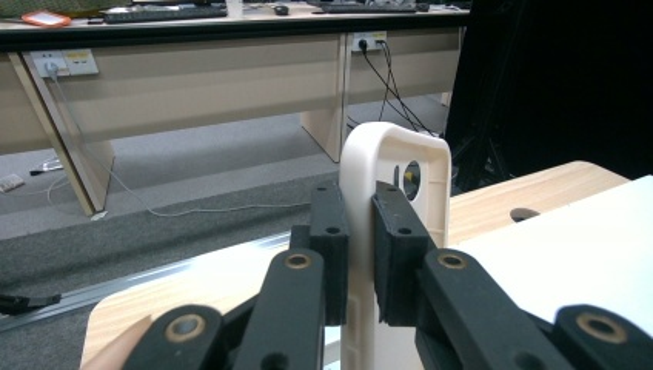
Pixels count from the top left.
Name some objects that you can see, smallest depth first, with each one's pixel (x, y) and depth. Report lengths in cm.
orange object: [45, 19]; 109.2 cm
white power outlet: [42, 59]; 111.5 cm
white power outlet: [79, 62]; 116.1 cm
black keyboard: [113, 17]; 120.1 cm
white power outlet: [371, 39]; 151.2 cm
white power strip: [11, 182]; 161.0 cm

